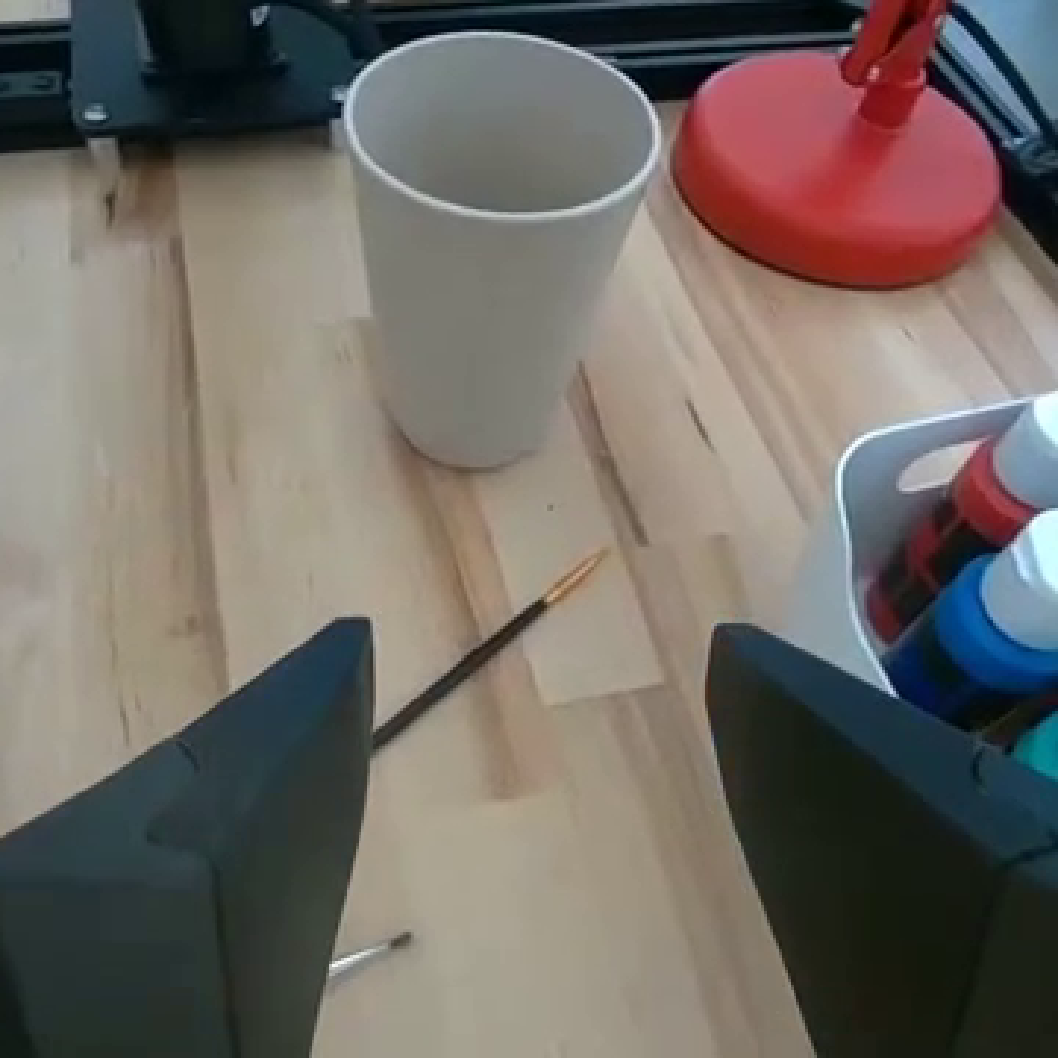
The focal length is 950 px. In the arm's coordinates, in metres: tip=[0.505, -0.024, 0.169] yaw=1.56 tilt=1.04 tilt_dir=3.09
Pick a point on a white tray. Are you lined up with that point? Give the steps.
White tray: at (871, 501)
Going straight down, the gripper lands at: (468, 1027)
Gap right in the picture ≈ 0.115 m
Gap up in the picture ≈ 0.128 m
Picture right, in the arm's axes = (cos(yaw), sin(yaw)) = (cos(1.56), sin(1.56)) = (0.011, 1.000)
Picture up, in the arm's axes = (-sin(yaw), cos(yaw)) = (-1.000, 0.011)
Move = gap right * picture right + gap up * picture up = 0.115 * (0.011, 1.000) + 0.128 * (-1.000, 0.011) = (-0.127, 0.116) m
New position = tip + move = (0.505, -0.024) + (-0.127, 0.116) = (0.378, 0.092) m
Length of the move = sqrt((-0.127)^2 + 0.116^2) = 0.172 m
Lined up (within 0.02 m)? 0.172 >= 0.02, so no
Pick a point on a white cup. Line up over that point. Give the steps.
White cup: at (492, 236)
Going straight down, the gripper lands at: (468, 1027)
Gap right in the picture ≈ -0.002 m
Gap up in the picture ≈ 0.156 m
Picture right, in the arm's axes = (cos(yaw), sin(yaw)) = (cos(1.56), sin(1.56)) = (0.011, 1.000)
Picture up, in the arm's axes = (-sin(yaw), cos(yaw)) = (-1.000, 0.011)
Move = gap right * picture right + gap up * picture up = -0.002 * (0.011, 1.000) + 0.156 * (-1.000, 0.011) = (-0.156, 0.000) m
New position = tip + move = (0.505, -0.024) + (-0.156, 0.000) = (0.349, -0.024) m
Length of the move = sqrt((-0.156)^2 + 0.000^2) = 0.156 m
Lined up already (within 0.02 m)? 0.156 >= 0.02, so no
